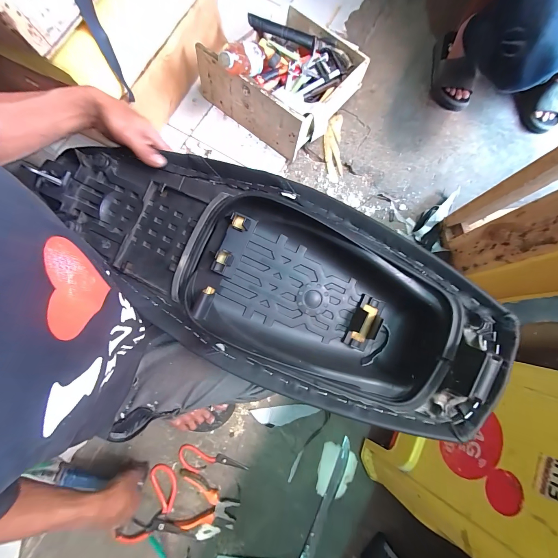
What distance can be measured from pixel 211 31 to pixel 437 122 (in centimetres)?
74.4

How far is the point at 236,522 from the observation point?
629mm

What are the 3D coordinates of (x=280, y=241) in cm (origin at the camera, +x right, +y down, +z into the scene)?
(0.1, -5.3, 37.6)

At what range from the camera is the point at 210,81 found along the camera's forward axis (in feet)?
2.471

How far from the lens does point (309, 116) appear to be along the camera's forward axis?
2.388ft

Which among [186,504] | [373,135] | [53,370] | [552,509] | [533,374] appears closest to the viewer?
[53,370]

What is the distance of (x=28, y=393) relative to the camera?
0.214 metres

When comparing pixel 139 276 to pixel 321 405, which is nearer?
pixel 321 405

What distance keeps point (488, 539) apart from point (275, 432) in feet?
1.400

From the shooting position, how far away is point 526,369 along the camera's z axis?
0.428 metres

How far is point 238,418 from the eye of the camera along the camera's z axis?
26.35 inches

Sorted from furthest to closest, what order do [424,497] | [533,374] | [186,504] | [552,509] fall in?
[186,504] > [424,497] > [533,374] > [552,509]

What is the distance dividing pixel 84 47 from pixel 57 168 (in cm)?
27.0

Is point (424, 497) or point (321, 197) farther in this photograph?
point (424, 497)

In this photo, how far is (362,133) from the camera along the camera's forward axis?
0.859m

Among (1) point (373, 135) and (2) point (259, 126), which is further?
(1) point (373, 135)

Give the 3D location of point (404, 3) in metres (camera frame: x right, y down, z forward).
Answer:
(0.472, -1.039, 1.008)

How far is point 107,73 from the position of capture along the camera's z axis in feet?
1.808

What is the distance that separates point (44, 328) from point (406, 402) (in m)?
0.371

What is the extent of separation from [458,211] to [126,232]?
0.784 m

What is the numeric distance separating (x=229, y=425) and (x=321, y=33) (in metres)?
1.134

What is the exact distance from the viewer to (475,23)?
30.50 inches

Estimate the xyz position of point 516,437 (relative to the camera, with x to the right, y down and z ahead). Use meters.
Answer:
(0.334, 0.222, 0.376)
